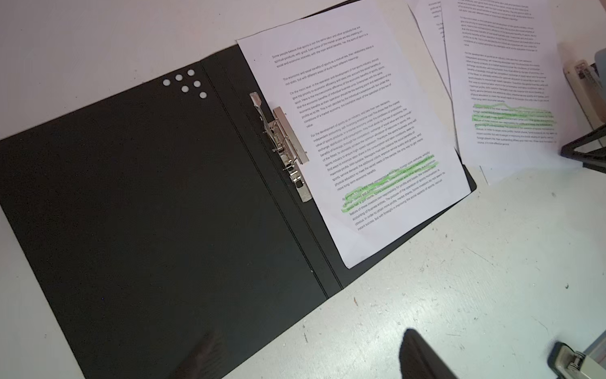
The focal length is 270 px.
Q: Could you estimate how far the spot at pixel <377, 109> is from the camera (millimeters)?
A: 370 mm.
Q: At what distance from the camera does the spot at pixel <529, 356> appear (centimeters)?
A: 34.3 cm.
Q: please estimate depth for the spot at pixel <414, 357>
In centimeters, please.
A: 8.2 cm.
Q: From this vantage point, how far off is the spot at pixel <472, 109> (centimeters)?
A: 40.0 cm.
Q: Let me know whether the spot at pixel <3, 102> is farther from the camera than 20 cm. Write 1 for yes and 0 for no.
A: 1
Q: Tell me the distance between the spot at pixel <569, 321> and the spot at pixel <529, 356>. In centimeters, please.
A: 8.3 cm.
